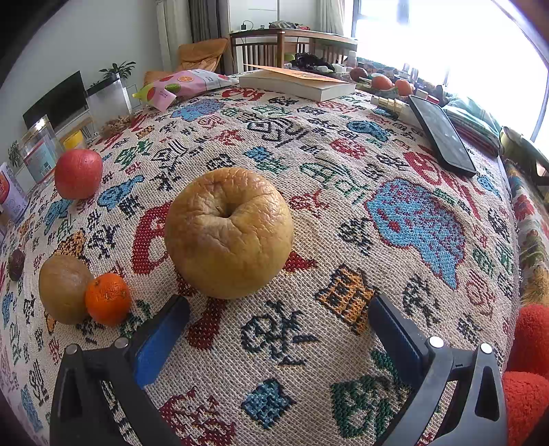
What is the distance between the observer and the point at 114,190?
17.3cm

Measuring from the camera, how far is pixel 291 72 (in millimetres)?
322

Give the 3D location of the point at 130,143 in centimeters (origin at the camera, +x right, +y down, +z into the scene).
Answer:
(-21.9, -13.8, 23.7)

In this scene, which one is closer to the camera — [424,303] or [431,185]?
[424,303]

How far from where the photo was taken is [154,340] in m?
0.07

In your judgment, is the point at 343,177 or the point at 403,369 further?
the point at 343,177

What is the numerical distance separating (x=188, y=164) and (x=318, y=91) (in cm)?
24.7

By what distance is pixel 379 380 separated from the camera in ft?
0.27

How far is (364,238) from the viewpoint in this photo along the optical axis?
0.445 ft

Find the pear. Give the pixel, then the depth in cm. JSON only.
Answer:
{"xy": [228, 231], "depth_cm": 7.9}

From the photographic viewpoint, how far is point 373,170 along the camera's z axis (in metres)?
0.18

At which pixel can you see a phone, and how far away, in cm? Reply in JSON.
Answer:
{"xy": [440, 134], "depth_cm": 21.0}

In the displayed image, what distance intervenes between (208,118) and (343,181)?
21.2cm

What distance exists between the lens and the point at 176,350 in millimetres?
93

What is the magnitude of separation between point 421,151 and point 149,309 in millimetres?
328

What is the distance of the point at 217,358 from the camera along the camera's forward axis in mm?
92

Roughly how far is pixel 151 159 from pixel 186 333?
19.4 cm

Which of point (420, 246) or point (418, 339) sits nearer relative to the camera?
point (418, 339)

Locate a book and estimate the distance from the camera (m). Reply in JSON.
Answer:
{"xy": [296, 83], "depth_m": 0.291}

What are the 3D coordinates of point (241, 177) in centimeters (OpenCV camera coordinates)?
(-1.7, -2.7, 9.5)
